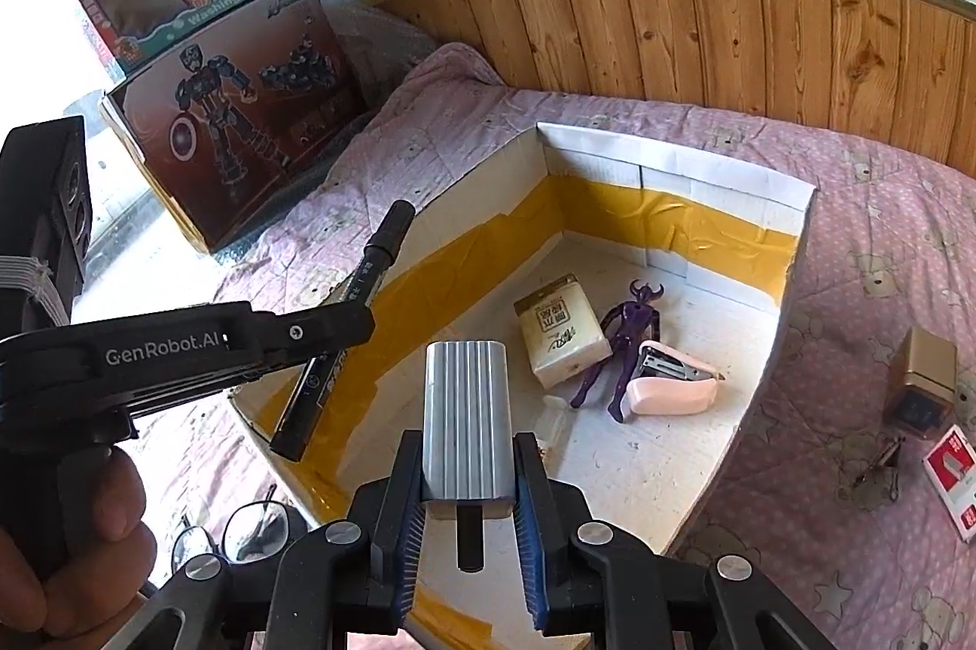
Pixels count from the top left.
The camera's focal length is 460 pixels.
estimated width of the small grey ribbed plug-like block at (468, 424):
2 cm
